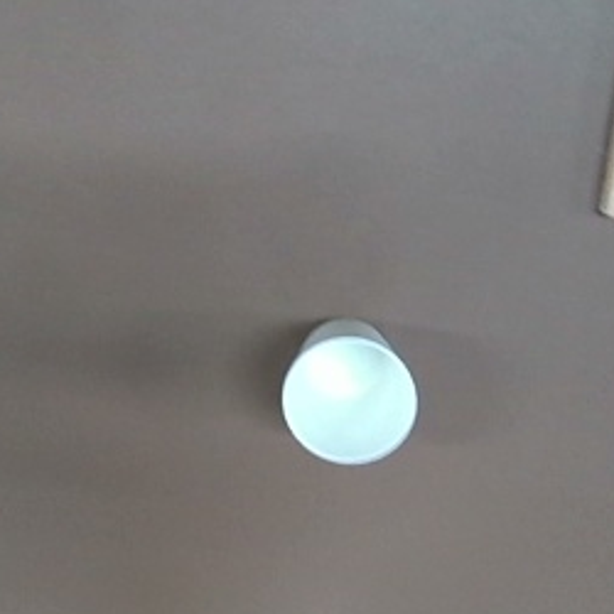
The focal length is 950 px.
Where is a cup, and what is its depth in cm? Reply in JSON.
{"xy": [347, 399], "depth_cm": 54.6}
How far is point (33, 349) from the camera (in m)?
0.646
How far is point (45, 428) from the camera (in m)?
0.662
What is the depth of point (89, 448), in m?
0.663
